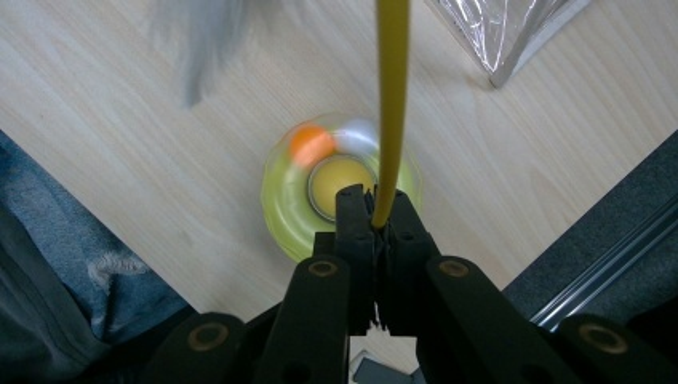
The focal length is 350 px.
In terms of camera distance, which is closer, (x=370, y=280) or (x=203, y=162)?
(x=370, y=280)

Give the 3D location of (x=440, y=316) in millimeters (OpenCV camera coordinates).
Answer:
(19, 23, 64)

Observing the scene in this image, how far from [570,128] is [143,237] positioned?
0.324 metres

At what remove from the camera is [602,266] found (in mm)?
998

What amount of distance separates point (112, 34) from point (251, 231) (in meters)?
0.157

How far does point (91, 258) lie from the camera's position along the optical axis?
0.802 feet

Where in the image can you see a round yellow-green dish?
(282,199)

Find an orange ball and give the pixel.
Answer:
(311, 144)

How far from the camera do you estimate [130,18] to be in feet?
0.730

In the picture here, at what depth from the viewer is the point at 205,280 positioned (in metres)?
0.248

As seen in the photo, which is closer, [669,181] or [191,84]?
[191,84]

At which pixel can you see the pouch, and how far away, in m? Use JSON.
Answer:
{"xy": [512, 37], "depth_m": 0.247}

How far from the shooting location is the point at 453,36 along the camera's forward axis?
244mm

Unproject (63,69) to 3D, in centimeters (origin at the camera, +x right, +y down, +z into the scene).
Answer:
(-17.7, -8.0, 22.3)

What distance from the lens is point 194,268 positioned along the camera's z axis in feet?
0.809

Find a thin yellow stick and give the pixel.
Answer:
(392, 96)

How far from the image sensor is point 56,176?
23.1 cm

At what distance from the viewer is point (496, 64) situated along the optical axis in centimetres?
24.9

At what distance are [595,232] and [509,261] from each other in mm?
938

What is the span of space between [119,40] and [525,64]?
0.281 meters

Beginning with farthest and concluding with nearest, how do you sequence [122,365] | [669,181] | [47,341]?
[669,181], [122,365], [47,341]
